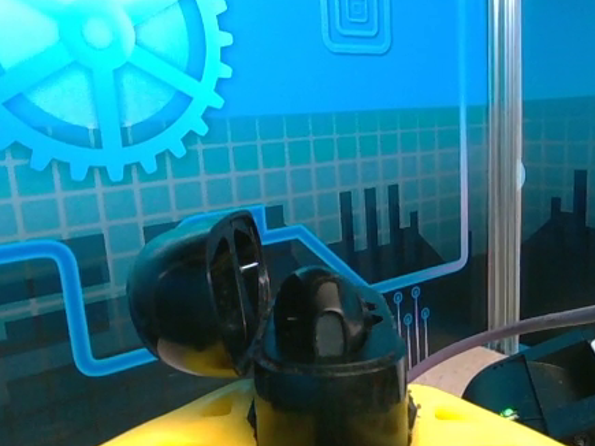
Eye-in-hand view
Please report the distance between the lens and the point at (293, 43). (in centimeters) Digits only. 65.5
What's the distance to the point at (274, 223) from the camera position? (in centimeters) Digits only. 66.7
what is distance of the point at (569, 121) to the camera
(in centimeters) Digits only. 77.1
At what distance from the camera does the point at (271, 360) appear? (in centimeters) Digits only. 6.4
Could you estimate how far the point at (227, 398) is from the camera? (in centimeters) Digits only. 8.3
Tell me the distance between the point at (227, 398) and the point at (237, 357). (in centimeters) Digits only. 0.7
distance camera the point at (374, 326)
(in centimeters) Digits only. 7.1
